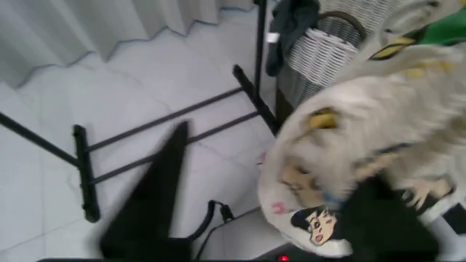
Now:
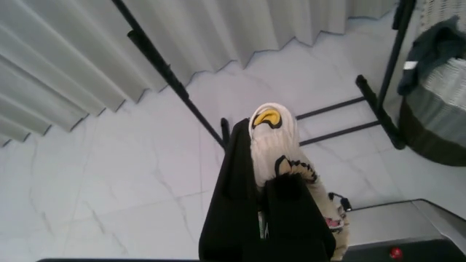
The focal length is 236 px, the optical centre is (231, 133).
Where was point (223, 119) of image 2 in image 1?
[76, 127]
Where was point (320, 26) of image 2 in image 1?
[192, 15]
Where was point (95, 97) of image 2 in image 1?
out of view
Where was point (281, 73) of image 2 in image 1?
[153, 65]
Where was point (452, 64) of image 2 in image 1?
[310, 36]
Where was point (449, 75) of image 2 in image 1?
[309, 49]
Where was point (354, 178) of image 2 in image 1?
[239, 177]
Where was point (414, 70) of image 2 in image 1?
[277, 44]
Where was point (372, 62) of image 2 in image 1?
[247, 53]
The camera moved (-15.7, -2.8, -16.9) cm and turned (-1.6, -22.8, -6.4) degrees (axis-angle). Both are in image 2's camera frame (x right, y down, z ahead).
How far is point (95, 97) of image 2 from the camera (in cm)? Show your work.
In image 1: out of view, so can't triangulate
Depth ≈ 151.8 cm
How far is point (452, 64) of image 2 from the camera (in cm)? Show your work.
In image 1: (310, 36)
Lens distortion: small
Without the rotation = (310, 36) rotated by (1.6, 22.8, 6.4) degrees = (456, 18)
Shift in y = 18 − 64 = -46 px
Pixels from centre = 18 − 133 = -115 px
Depth = (focal length × move down − pixels from centre × move ahead) / shift = (236 × (-2.8) − (-115) × (-16.9)) / (-46) = (-660.8 − 1943.5) / (-46) = -2604.3 / (-46) = 56.6 cm
